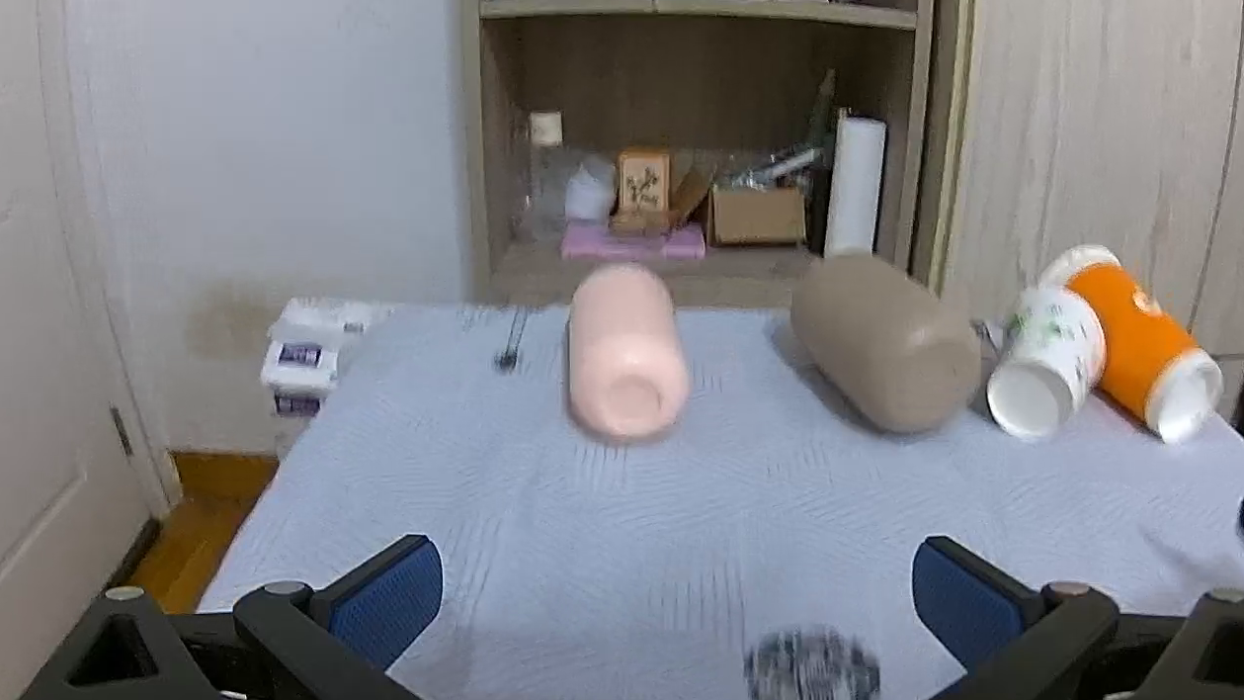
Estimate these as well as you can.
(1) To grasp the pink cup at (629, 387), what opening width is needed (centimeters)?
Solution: Edge to edge, the pink cup at (629, 387) spans 5.6 centimeters.
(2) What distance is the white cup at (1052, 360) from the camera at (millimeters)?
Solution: The white cup at (1052, 360) sits 372 millimeters from the camera.
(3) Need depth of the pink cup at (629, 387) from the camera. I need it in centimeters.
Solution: Along the camera's viewing axis, the pink cup at (629, 387) is 35.9 centimeters out.
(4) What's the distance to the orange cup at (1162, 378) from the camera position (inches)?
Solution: The orange cup at (1162, 378) has a depth from the camera of 14.8 inches.
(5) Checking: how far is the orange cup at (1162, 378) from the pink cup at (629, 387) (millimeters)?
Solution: Measured point to point, the orange cup at (1162, 378) and the pink cup at (629, 387) are 319 millimeters apart.
